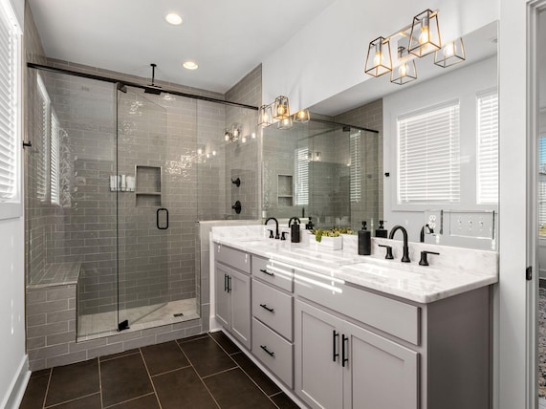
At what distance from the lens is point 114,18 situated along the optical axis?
8.41 feet

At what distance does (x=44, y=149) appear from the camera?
8.75 ft

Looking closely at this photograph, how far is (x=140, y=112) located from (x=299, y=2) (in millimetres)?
1746

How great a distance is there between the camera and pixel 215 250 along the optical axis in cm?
301

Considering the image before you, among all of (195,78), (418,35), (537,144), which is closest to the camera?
(537,144)

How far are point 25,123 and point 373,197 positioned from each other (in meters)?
2.66

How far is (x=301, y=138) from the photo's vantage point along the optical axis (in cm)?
292

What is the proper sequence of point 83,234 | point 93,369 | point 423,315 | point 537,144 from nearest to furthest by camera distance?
point 423,315
point 537,144
point 93,369
point 83,234

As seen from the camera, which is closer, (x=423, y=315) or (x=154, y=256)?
(x=423, y=315)

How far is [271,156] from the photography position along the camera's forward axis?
128 inches

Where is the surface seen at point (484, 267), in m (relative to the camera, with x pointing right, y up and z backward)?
(1.03, -0.30, -1.54)

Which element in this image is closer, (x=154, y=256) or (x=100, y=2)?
(x=100, y=2)

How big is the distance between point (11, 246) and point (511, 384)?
114 inches

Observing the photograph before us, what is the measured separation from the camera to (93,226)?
2.96 m

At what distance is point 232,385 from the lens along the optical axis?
211 cm

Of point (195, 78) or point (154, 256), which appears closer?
point (154, 256)

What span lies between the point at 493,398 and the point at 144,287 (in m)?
2.79

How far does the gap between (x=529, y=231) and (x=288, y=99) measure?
7.27 feet

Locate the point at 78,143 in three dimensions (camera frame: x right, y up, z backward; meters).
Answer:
(-1.84, 0.58, -2.85)

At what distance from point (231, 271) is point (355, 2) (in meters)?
2.29

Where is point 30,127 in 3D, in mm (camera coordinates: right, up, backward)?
(-1975, 626, -2426)

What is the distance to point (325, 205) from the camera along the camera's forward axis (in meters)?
2.64

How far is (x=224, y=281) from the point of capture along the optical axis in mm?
2826
